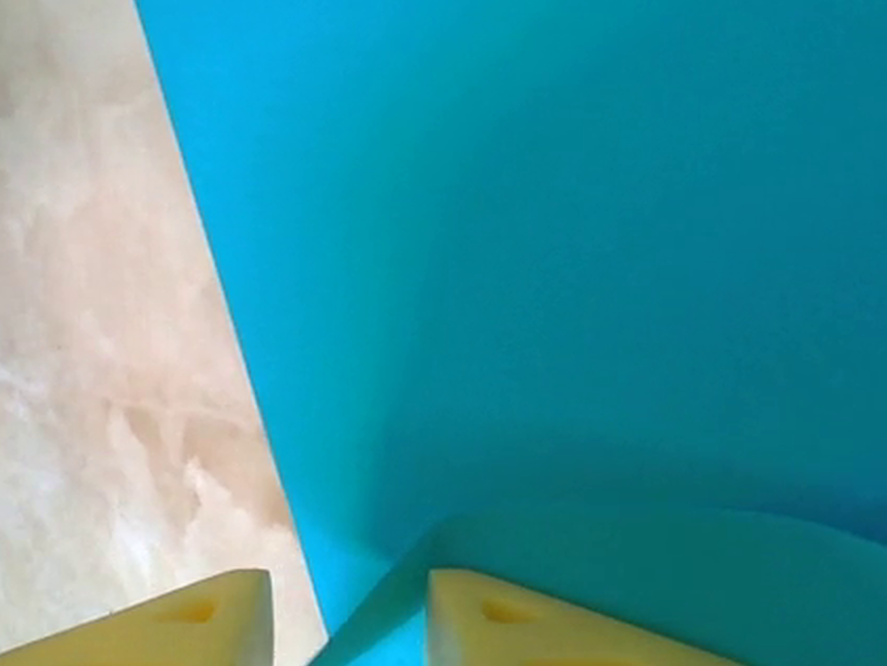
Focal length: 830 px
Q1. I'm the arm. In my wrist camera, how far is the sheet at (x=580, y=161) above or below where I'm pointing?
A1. up 52 millimetres

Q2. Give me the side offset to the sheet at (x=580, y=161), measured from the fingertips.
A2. right 19 millimetres

